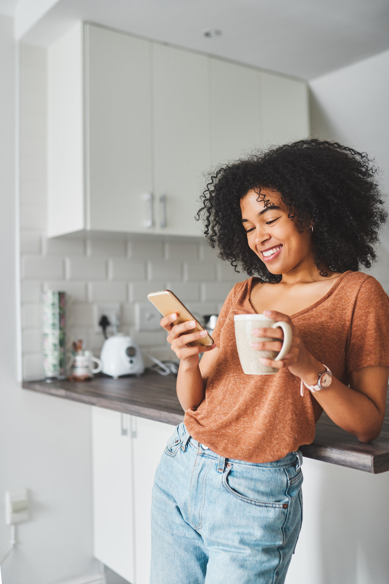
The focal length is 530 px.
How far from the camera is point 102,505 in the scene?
2.18 m

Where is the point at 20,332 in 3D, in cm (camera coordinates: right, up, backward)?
(-69, -16, -211)

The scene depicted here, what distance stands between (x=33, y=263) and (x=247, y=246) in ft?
3.90

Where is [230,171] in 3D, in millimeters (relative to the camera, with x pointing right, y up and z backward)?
(80, 267, -1184)

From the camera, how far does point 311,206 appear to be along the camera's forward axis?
1040 mm

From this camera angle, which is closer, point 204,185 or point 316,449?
point 316,449

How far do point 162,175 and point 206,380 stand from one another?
3.98 feet

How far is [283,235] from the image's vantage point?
1034mm

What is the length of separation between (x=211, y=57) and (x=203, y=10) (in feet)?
1.26

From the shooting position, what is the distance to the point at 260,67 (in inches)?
94.4

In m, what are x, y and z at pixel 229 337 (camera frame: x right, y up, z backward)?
(0.07, -0.09, -1.07)

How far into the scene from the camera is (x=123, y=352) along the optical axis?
2180 millimetres

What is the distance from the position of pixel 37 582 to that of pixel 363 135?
2344 millimetres

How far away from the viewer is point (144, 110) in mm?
2094

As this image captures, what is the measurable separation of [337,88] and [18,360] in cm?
184

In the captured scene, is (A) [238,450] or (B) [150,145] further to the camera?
(B) [150,145]

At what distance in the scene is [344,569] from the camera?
1.23 metres

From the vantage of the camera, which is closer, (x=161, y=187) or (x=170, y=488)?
(x=170, y=488)

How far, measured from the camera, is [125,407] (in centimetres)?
156

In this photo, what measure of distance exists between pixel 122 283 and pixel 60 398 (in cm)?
59

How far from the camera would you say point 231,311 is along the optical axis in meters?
1.10
